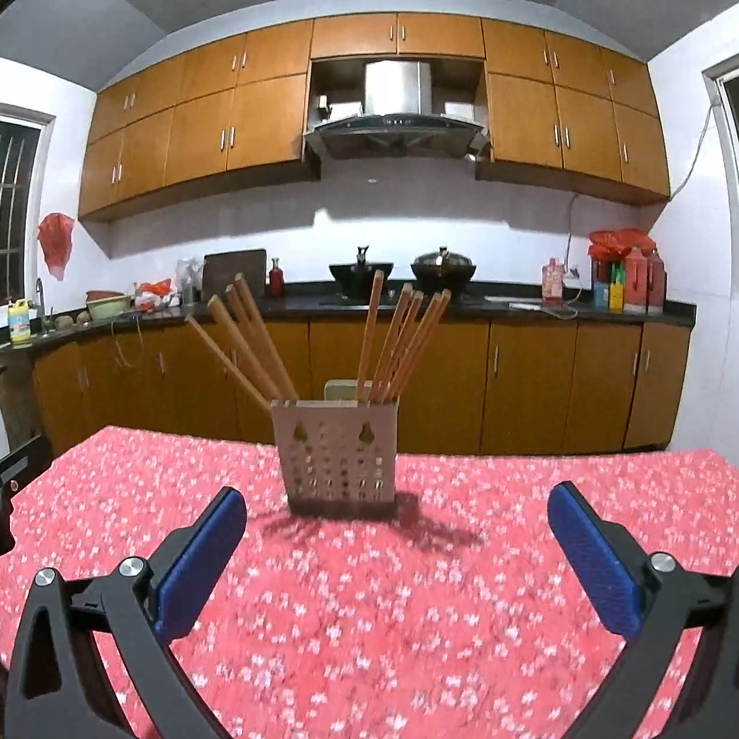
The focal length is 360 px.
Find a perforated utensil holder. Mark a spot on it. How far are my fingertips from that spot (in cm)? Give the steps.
Where the fingertips would meet: pixel (400, 483), depth ≈ 12.9 cm
Perforated utensil holder: pixel (337, 448), depth ≈ 36.8 cm
Forward = object depth - fingertip depth = 36.8 - 12.9 = 23.9 cm
Right of the fingertips ≈ -6.3 cm
Down from the fingertips ≈ 3.1 cm
Straight-line distance = √(forward² + right² + down²) = √(23.9² + (-6.3)² + 3.1²) = 24.9 cm
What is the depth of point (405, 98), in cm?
140.4
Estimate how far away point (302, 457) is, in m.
0.37
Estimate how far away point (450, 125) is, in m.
1.33
